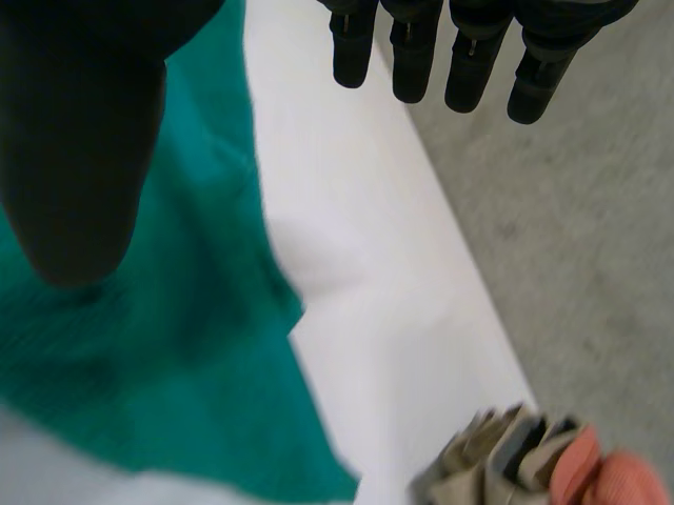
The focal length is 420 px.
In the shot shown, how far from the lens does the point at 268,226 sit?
344 mm

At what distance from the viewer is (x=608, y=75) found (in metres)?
0.566

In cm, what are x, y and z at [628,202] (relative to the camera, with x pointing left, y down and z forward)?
(-40.4, -6.4, 56.4)

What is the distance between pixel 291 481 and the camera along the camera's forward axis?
0.883 ft

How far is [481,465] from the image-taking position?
1.042 ft

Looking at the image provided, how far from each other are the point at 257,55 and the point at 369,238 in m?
0.227

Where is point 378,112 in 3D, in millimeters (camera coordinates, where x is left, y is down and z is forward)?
(-69, -208, 630)

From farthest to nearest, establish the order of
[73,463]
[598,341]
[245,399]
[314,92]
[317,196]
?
[598,341] > [314,92] > [317,196] > [245,399] > [73,463]

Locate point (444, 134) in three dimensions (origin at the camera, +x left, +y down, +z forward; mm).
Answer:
(-192, -198, 712)

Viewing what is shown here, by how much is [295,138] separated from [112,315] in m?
0.265

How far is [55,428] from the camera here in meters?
0.190

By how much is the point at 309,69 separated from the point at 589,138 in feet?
1.331

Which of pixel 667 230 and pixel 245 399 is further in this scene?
pixel 667 230

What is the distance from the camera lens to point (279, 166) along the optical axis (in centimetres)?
38.9

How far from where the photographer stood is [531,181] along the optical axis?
636 mm

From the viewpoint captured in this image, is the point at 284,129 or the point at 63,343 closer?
the point at 63,343

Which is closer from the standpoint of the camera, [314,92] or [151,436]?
[151,436]

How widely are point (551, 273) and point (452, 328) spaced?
21.9cm

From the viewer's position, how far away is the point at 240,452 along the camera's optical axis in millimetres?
252

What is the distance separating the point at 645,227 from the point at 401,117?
15.48 inches

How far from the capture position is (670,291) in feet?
1.783

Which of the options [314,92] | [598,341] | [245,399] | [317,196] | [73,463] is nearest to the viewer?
[73,463]

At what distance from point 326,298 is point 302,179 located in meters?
0.122
